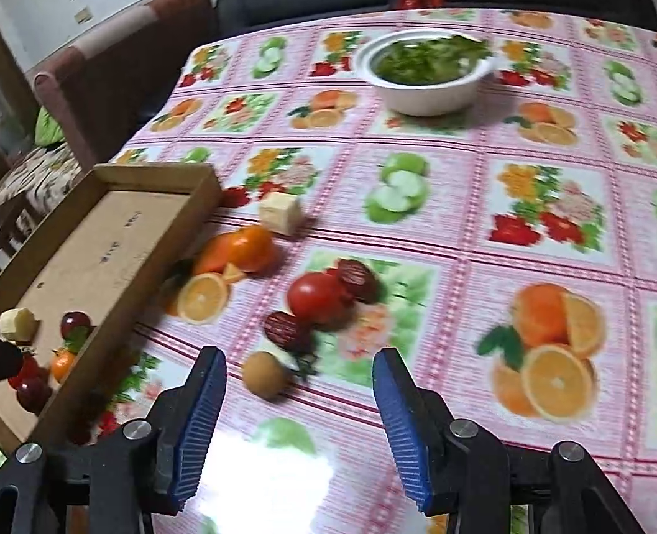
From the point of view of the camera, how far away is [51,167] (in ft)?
5.51

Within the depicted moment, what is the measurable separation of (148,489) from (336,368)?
16.4 cm

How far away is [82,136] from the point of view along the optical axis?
1.16 meters

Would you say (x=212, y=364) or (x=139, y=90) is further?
(x=139, y=90)

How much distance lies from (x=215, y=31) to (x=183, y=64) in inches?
9.11

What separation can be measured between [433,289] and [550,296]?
78 mm

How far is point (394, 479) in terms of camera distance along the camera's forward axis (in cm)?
17.0

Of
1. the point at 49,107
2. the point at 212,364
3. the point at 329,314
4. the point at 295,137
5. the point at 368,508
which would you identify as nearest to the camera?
the point at 212,364

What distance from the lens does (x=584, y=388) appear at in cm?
17.1

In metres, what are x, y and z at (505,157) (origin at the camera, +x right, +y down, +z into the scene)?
(0.157, -0.094, 0.302)

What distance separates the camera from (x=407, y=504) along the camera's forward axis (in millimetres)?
160

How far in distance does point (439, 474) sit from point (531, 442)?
0.13 m

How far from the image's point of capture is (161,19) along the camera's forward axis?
130.1 cm

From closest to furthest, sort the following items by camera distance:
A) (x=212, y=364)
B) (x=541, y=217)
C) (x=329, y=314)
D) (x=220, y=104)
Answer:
(x=212, y=364)
(x=329, y=314)
(x=541, y=217)
(x=220, y=104)

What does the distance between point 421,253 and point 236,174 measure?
216mm

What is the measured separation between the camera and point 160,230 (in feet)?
1.12

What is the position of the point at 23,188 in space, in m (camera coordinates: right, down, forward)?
(-1.752, -0.453, 1.666)

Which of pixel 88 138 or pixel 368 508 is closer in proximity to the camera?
pixel 368 508

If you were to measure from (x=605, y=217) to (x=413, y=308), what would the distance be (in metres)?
0.17

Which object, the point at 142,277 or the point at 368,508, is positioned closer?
the point at 368,508

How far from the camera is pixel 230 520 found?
0.17 metres

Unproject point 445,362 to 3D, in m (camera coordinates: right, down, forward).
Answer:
(0.067, 0.054, 0.206)

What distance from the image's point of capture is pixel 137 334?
0.27m
